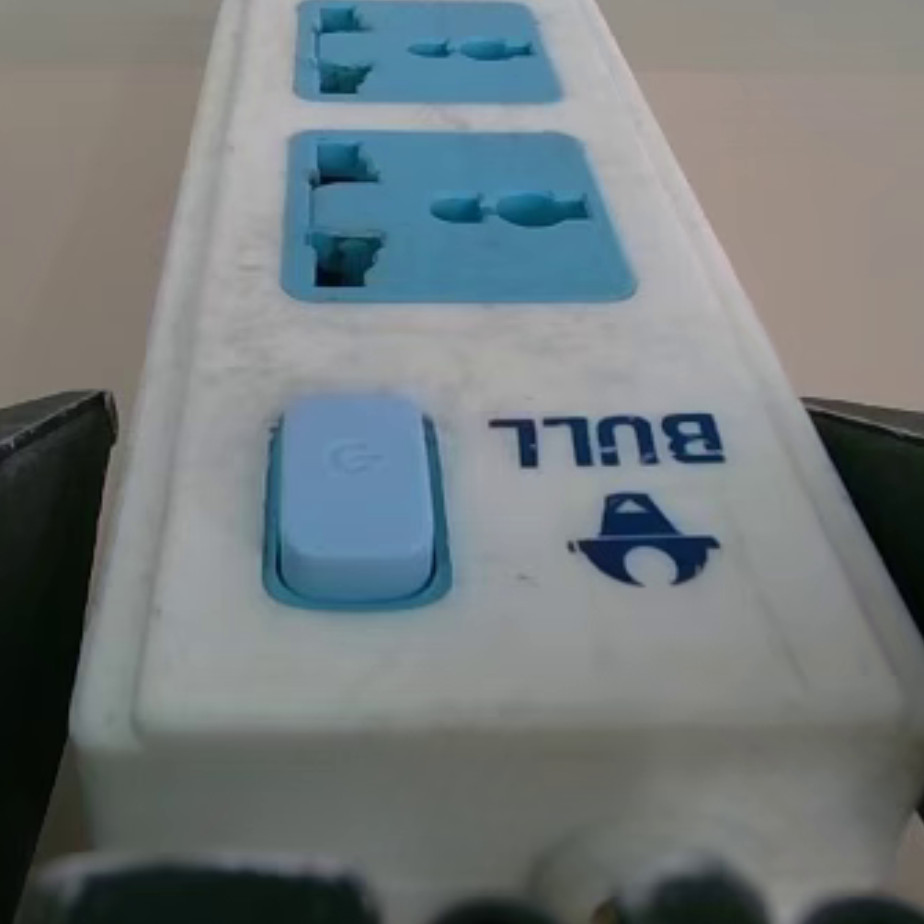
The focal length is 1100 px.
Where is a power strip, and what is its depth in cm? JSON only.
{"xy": [497, 597], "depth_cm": 7.2}
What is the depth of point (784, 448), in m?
0.081
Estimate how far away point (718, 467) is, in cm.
8.0
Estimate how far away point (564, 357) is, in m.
0.090
